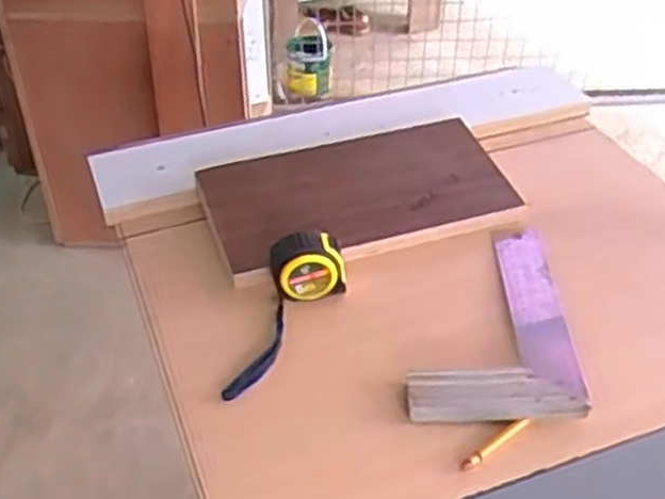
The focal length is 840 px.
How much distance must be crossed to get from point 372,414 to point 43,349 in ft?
4.693

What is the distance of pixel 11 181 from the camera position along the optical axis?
246.3 centimetres

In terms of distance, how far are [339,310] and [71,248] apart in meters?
1.568

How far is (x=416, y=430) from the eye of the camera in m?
0.636

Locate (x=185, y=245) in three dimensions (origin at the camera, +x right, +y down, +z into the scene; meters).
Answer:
(-0.143, -0.004, 0.819)

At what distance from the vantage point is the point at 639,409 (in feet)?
2.128

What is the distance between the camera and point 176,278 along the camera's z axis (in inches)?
30.83

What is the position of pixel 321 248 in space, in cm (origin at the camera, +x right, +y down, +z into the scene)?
(-1.0, 0.0, 71.7)

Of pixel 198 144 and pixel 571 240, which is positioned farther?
pixel 198 144

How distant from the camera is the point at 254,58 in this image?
2.102 metres

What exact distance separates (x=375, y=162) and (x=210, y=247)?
19.6 centimetres

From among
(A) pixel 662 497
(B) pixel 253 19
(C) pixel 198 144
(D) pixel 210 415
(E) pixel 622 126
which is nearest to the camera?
(A) pixel 662 497

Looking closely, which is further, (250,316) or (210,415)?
(250,316)

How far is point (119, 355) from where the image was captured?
1.838m

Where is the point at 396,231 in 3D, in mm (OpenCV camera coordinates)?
(62, -17, 811)

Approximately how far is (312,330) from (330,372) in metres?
0.056

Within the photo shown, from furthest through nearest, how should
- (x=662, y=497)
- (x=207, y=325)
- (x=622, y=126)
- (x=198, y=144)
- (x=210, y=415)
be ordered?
(x=622, y=126) > (x=198, y=144) > (x=207, y=325) > (x=210, y=415) > (x=662, y=497)

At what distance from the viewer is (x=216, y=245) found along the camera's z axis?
792mm

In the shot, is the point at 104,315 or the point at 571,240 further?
the point at 104,315

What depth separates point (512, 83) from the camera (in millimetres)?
1016

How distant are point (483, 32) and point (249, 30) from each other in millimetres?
772

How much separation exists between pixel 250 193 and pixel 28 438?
1155 millimetres

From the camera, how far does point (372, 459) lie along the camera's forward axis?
0.613 meters
